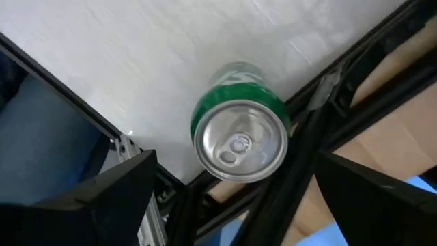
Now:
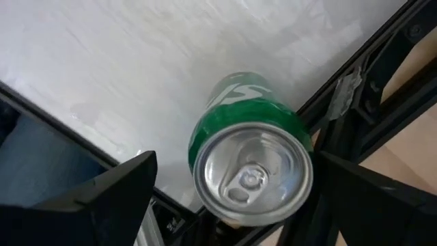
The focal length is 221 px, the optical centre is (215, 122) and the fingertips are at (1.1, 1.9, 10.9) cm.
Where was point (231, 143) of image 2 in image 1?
[225, 116]
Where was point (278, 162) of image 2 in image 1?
[261, 134]
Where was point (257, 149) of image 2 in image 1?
[246, 122]
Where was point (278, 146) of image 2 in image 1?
[263, 121]
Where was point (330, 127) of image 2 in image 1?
[309, 117]
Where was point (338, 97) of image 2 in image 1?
[319, 92]
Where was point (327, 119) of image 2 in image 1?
[308, 109]
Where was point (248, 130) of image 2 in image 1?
[240, 106]
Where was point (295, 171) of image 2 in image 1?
[274, 142]
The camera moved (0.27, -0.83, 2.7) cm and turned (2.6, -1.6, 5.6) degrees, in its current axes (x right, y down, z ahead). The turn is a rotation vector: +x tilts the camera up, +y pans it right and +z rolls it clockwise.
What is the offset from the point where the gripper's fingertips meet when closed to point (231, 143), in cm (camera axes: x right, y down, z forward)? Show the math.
Same point in image 1: (225, 116)
Lens distortion: small
Corrected for the turn = (225, 116) rotated by (-2.6, 1.6, -5.6) degrees = (231, 125)
Parallax in y = 125 - 143 = -18 px
Pixels from centre = 125 - 122 = 3 px
Depth = (focal length * move down - pixels from centre * move ahead) / parallax = (221 * (-0.83) - 3 * 2.7) / (-18) = (-183.43 - 8.1) / (-18) = -191.53 / (-18) = 10.6 cm
Right of the camera = (x - centre x) * depth / focal length = (231 - 215) * 10.6 / 221 = 0.8 cm
Down from the camera = (y - centre y) * depth / focal length = (143 - 122) * 10.6 / 221 = 1.0 cm
From the fingertips = (right, down, depth) - fingertips = (0.8, 1.0, 10.6) - (1.1, 1.9, 10.9) = (-0.3, -0.9, -0.3) cm
Between the fingers? yes
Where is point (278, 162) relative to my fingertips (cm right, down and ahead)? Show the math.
Same point in image 1: (261, 134)
Lens distortion: small
Corrected for the turn = (261, 134) rotated by (-2.6, 1.6, -5.6) degrees = (269, 139)
Parallax in y = 139 - 162 = -23 px
Pixels from centre = 139 - 122 = 17 px
Depth = (focal length * move down - pixels from centre * move ahead) / parallax = (221 * (-0.83) - 17 * 2.7) / (-23) = (-183.43 - 45.9) / (-23) = -229.33 / (-23) = 10.0 cm
Right of the camera = (x - centre x) * depth / focal length = (278 - 215) * 10.0 / 221 = 2.9 cm
Down from the camera = (y - centre y) * depth / focal length = (162 - 122) * 10.0 / 221 = 1.8 cm
From the fingertips = (right, down, depth) - fingertips = (2.9, 1.8, 10.0) - (1.1, 1.9, 10.9) = (1.8, -0.1, -0.9) cm
Between the fingers? yes
